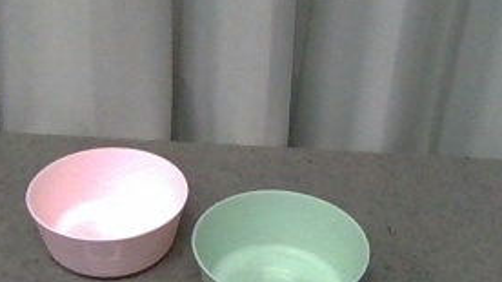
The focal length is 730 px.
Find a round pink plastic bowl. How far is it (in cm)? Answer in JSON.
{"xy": [104, 208], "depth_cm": 59.1}
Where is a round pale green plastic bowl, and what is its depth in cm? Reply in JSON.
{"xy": [282, 255], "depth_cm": 53.6}
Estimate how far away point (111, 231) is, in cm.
56.9
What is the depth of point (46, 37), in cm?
66.5
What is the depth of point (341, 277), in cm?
49.9
